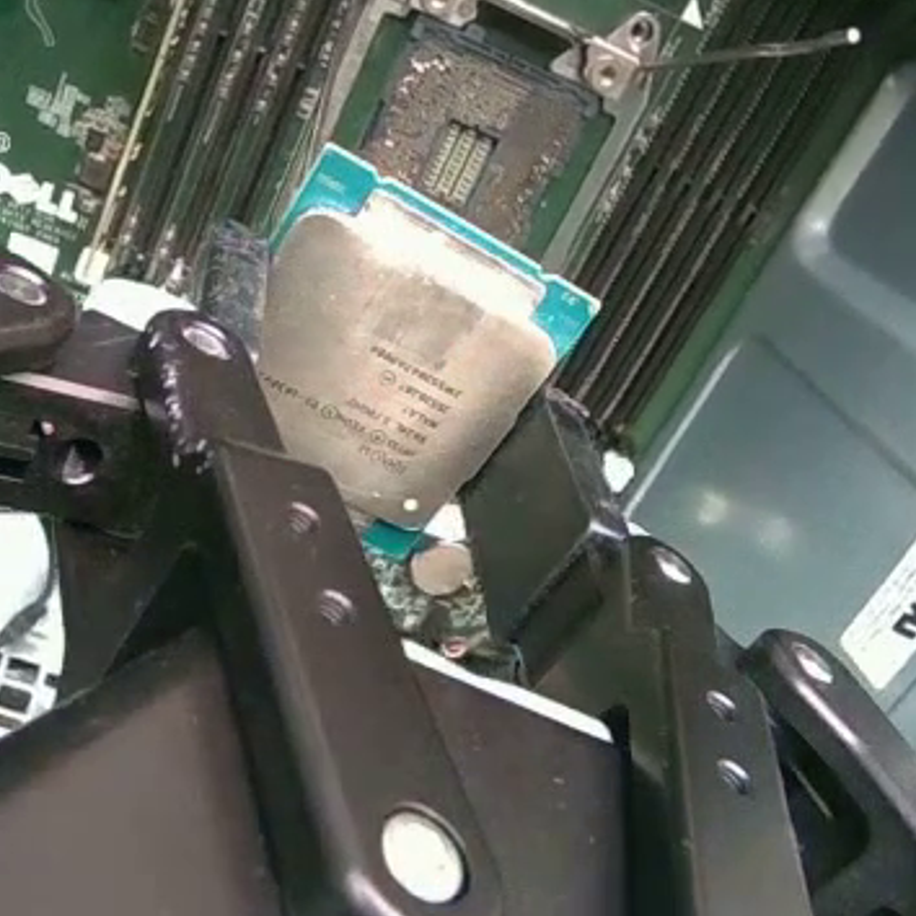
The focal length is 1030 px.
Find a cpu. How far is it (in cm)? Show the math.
Position in the image: (412, 381)
Endpoints: (268, 279), (512, 426)
Apparent size = sqrt((512 - 268)^2 + (426 - 279)^2) = 285 px
Physical size: about 4.1 cm
Distance from the camera = focal length * physical size / apparent size = 1030 * 4.1 / 285 = 14.8 cm
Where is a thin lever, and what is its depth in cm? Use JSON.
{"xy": [759, 50], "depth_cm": 25.6}
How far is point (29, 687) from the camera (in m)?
0.337
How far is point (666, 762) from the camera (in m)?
0.084
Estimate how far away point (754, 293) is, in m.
0.285
